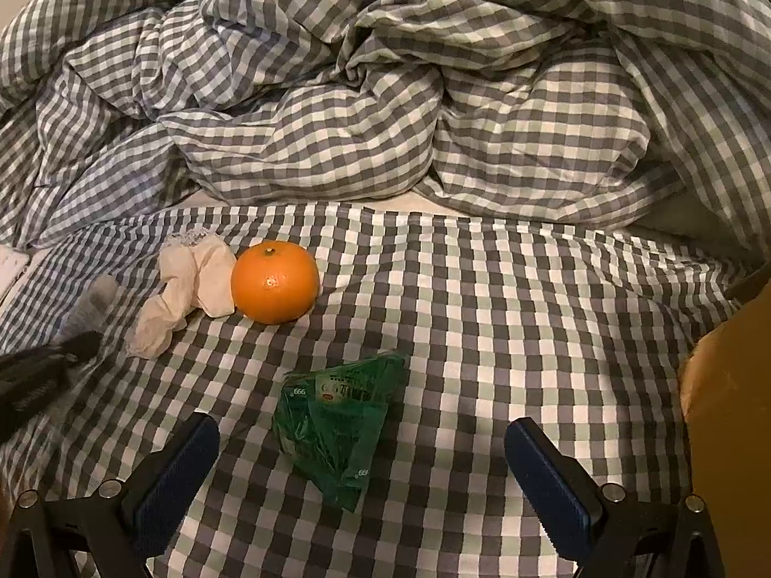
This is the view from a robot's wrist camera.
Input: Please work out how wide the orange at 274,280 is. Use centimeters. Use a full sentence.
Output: To fit around the orange at 274,280, the fingers should spread 5.5 centimeters.
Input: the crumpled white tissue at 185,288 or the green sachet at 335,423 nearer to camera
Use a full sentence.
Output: Between the crumpled white tissue at 185,288 and the green sachet at 335,423, the one closer to the camera is the green sachet.
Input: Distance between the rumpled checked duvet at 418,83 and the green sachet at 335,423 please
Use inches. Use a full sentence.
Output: Taking depth into account, the rumpled checked duvet at 418,83 and the green sachet at 335,423 are 9.5 inches apart.
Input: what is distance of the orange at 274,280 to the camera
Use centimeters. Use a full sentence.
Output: The camera is separated from the orange at 274,280 by 19.2 centimeters.
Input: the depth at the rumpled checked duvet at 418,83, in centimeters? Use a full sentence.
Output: Relative to the camera, the rumpled checked duvet at 418,83 sits at a depth of 21.6 centimeters.
